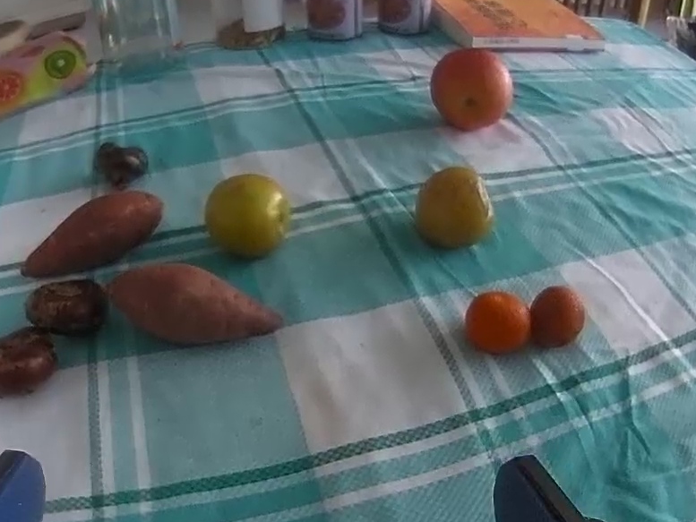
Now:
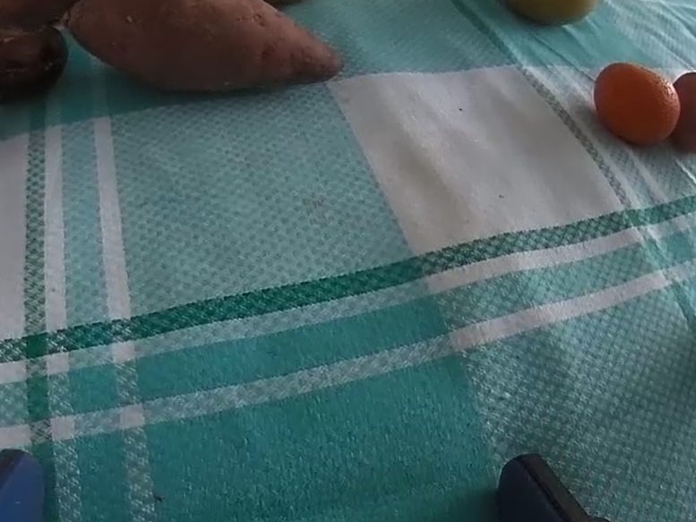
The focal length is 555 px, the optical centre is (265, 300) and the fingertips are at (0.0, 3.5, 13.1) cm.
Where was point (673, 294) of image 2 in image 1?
[492, 468]
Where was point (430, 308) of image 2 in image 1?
[314, 486]
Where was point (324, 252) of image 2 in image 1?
[258, 453]
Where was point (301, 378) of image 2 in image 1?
out of view
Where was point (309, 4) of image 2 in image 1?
[268, 260]
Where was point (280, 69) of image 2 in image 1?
[239, 333]
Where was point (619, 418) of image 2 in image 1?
out of view
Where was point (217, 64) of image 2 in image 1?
[198, 333]
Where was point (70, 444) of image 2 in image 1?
out of view
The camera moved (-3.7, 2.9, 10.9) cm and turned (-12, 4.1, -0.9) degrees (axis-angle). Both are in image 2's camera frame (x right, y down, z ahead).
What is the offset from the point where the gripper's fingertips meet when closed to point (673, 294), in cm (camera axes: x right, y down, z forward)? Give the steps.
Match in image 1: (492, 468)
Lens distortion: too large to triangulate
Estimated depth ≈ 13.0 cm
Right of the camera ≈ 11.9 cm
Down from the camera ≈ -0.2 cm
From the fingertips = (right, down, depth) - fingertips = (11.9, -0.2, 13.0) - (0.0, 3.5, 13.1) = (11.9, -3.7, -0.1) cm
Between the fingers? no
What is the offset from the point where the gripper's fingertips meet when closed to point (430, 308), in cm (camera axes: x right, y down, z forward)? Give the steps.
Match in image 1: (314, 486)
Lens distortion: small
Corrected for the turn = (314, 486) rotated by (12, -4.1, 0.9) degrees = (271, 363)
Parallax in x = 271 - 430 = -159 px
Pixels from centre = 271 - 265 = 6 px
Depth = (focal length * move right - pixels from centre * move ahead) / parallax = (555 * (-3.7) - 6 * 10.9) / (-159) = (-2053.5 - 65.4) / (-159) = -2118.9 / (-159) = 13.3 cm
Right of the camera = (x - centre x) * depth / focal length = (430 - 265) * 13.3 / 555 = 4.0 cm
Down from the camera = (y - centre y) * depth / focal length = (308 - 300) * 13.3 / 555 = 0.2 cm
From the fingertips = (right, down, depth) - fingertips = (4.0, 0.2, 13.3) - (0.0, 3.5, 13.1) = (4.0, -3.3, 0.2) cm
Between the fingers? no
